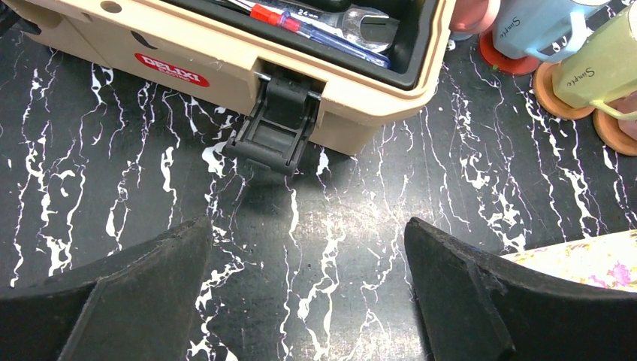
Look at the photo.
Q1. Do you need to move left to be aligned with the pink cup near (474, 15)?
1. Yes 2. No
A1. 2

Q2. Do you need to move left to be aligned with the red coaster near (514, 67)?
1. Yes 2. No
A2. 2

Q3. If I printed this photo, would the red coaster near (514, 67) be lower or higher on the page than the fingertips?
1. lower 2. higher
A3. 2

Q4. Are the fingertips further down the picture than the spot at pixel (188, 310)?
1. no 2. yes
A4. 1

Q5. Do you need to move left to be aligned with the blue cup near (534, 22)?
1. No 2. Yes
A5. 1

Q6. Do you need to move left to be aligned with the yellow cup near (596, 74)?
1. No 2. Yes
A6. 1

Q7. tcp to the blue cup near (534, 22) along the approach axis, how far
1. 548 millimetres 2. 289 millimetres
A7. 2

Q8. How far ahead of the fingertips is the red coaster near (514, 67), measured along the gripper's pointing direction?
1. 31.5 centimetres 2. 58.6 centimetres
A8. 1

